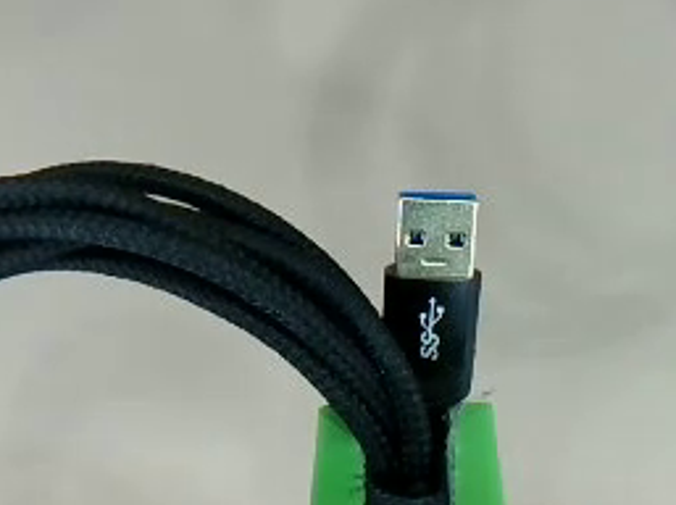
lens-to-point [653, 359] distance: 27.9 cm
sensor-to-coil at [46, 301] distance: 29.7 cm
point [214, 148] observed depth: 26.8 cm
point [424, 290] depth value: 14.1 cm
